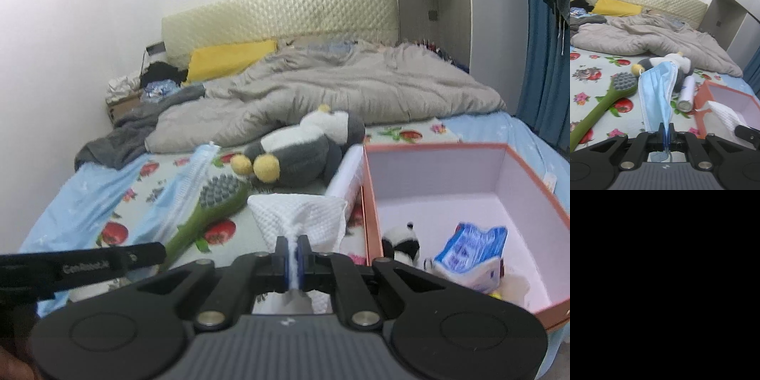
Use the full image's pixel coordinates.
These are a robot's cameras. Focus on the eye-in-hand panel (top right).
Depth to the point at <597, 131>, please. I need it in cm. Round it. approximately 31 cm
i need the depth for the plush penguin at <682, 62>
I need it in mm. approximately 576 mm
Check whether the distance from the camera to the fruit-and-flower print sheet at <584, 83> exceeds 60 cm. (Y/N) N
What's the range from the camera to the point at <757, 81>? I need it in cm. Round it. approximately 199 cm
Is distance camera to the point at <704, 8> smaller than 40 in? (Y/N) N
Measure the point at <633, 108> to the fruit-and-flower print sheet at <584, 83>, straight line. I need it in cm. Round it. approximately 21 cm
